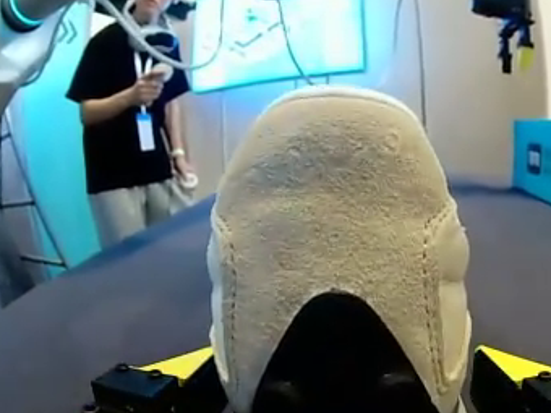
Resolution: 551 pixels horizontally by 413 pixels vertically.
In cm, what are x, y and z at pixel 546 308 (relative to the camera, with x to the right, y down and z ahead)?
(17.5, 6.7, 16.4)

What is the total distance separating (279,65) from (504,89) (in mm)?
1180

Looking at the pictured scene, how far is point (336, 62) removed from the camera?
1594mm

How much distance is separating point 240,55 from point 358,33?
26.50 inches

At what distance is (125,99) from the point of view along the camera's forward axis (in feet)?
3.286

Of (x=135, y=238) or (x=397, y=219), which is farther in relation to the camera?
(x=135, y=238)

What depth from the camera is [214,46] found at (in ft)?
6.111

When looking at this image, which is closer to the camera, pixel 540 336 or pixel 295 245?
pixel 295 245

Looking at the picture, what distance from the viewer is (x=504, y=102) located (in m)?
1.381

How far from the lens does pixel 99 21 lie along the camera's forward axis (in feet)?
8.378

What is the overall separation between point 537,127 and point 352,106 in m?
0.576

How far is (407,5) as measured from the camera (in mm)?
1633

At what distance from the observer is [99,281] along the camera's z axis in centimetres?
31.1

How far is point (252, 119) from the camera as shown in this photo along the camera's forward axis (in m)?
1.902

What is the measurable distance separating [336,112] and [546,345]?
0.176m

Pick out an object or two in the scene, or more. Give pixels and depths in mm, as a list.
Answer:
- shoe [339,250]: 66 mm

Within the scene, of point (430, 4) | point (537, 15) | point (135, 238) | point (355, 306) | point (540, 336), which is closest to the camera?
point (355, 306)

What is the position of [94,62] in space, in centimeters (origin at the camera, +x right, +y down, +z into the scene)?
(-64.5, -48.9, 98.4)
